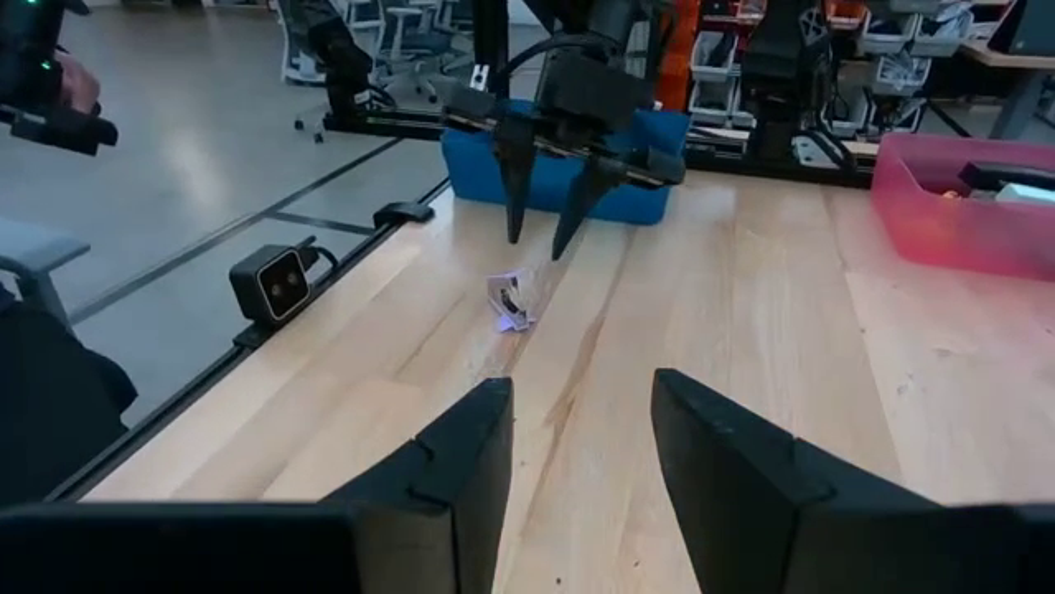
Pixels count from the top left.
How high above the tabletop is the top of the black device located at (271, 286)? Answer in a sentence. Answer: It reaches 2.1 inches.
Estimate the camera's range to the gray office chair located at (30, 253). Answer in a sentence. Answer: It's 28.0 inches away.
